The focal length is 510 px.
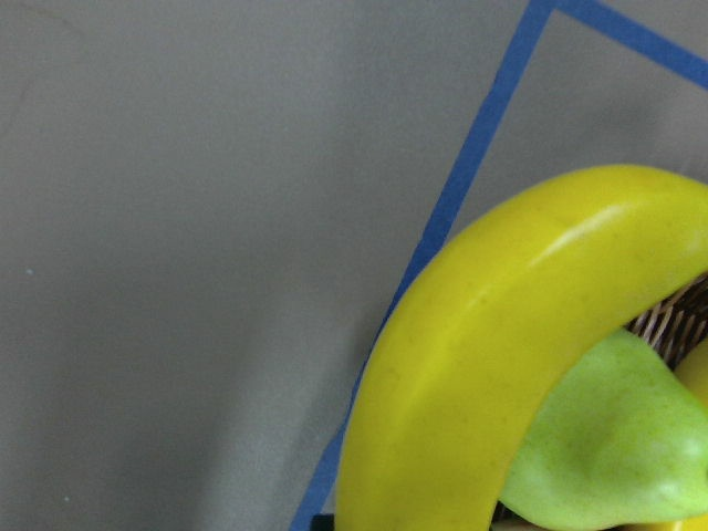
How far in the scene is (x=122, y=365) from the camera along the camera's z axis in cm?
21.5

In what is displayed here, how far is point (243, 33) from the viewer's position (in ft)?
0.65

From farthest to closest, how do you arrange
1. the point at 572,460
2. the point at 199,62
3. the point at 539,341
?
the point at 199,62
the point at 572,460
the point at 539,341

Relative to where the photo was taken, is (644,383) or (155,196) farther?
(155,196)

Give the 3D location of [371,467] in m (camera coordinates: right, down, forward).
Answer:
(0.004, 0.050, 0.125)

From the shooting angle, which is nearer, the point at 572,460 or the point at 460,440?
the point at 460,440

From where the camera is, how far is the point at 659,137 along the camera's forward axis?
0.22 meters

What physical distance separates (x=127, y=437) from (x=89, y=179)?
110 mm

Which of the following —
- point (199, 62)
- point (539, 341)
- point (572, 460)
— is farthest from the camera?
point (199, 62)

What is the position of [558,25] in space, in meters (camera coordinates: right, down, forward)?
(0.083, -0.097, 0.207)

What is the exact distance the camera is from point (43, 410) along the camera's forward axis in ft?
0.71

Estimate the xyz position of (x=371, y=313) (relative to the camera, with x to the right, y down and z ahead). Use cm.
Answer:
(0.7, 2.1, 21.9)

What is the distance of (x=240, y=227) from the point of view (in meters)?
0.21

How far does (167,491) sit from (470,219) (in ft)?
0.58

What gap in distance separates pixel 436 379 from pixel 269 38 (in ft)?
0.49

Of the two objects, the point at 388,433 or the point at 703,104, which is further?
the point at 703,104

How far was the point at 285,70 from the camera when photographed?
20.2cm

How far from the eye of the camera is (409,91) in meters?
0.21

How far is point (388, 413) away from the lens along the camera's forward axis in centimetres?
12.4

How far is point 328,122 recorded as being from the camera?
0.677ft

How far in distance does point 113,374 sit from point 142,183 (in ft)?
0.27

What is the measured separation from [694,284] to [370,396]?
15.7cm

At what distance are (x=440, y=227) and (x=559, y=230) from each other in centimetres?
9.7
